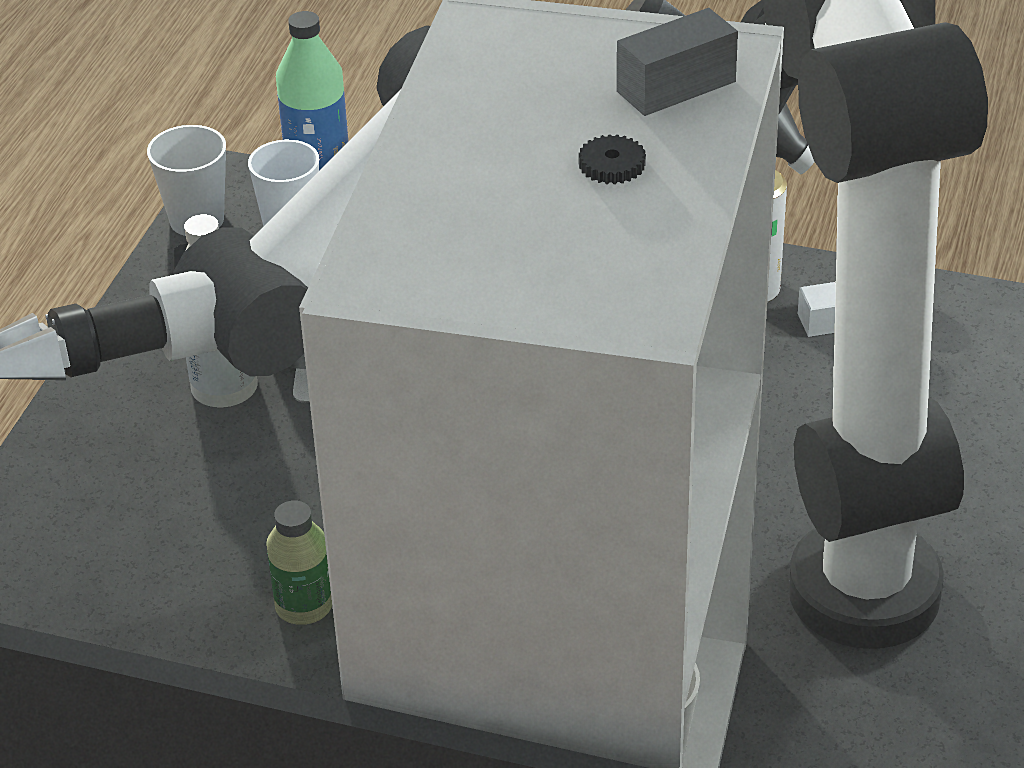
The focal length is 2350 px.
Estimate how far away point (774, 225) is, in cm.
221.6
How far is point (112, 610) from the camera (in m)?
2.000
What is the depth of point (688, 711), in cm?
175.2
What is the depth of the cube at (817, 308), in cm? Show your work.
Real size ~ 4.8 cm
Edges: (817, 285), (817, 335)
Size in the image = 335 - 285 = 50 px
Depth = focal length * real size / size in the image = 2350 * 4.8 / 50 = 225.6 cm
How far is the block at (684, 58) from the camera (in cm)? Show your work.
Real size ~ 8.0 cm
Edges: (617, 83), (737, 39)
Size in the image = sqrt((737 - 617)**2 + (83 - 39)**2) = 128 px
Depth = focal length * real size / size in the image = 2350 * 8.0 / 128 = 146.9 cm
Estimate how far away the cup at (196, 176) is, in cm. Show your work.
Real size ~ 6.8 cm
Edges: (158, 187), (224, 169)
Size in the image = sqrt((224 - 158)**2 + (187 - 169)**2) = 68 px
Depth = focal length * real size / size in the image = 2350 * 6.8 / 68 = 235.0 cm
